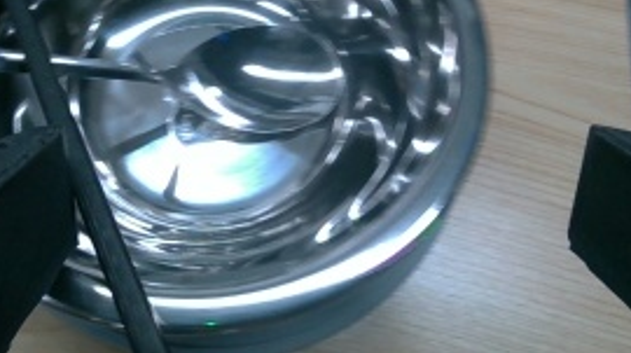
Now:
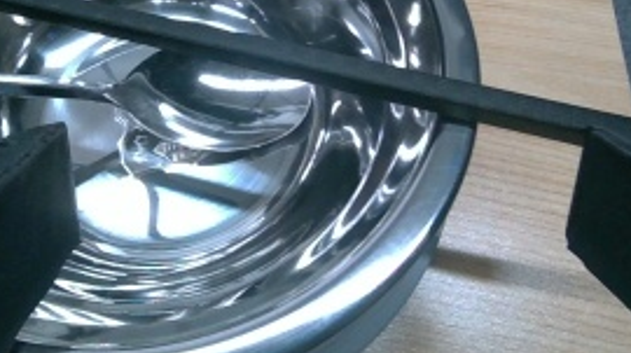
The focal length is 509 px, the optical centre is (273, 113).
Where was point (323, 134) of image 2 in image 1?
[349, 123]
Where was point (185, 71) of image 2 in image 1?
[230, 60]
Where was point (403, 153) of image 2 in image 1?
[418, 145]
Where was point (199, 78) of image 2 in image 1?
[242, 67]
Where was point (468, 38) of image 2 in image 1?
[483, 49]
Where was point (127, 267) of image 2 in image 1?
[169, 226]
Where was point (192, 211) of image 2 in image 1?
[229, 183]
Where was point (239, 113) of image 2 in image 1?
[276, 100]
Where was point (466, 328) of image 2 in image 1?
[463, 298]
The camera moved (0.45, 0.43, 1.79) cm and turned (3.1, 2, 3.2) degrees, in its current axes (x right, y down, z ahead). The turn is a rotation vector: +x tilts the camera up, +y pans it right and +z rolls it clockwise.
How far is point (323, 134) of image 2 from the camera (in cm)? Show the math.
In image 1: (349, 123)
Lens distortion: small
With the camera's turn undone = (349, 123) rotated by (-3.1, -2, -3.2) degrees = (332, 147)
Parallax in y = 147 − 134 = 13 px
Pixels from centre = 147 − 113 = 34 px
Depth = (focal length × move down − pixels from centre × move ahead) / parallax = (509 × 0.43 − 34 × 1.79) / 13 = (218.87 − 60.86) / 13 = 158.01 / 13 = 12.2 cm
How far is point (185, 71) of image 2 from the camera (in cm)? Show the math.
In image 1: (230, 60)
Lens distortion: small
With the camera's turn undone = (230, 60) rotated by (-3.1, -2, -3.2) degrees = (210, 91)
Parallax in x = 210 − 185 = 25 px
Pixels from centre = 210 − 273 = -63 px
Depth = (focal length × move right − pixels from centre × move ahead) / parallax = (509 × 0.45 − (-63) × 1.79) / 25 = (229.05 − (-112.77)) / 25 = 341.82 / 25 = 13.7 cm
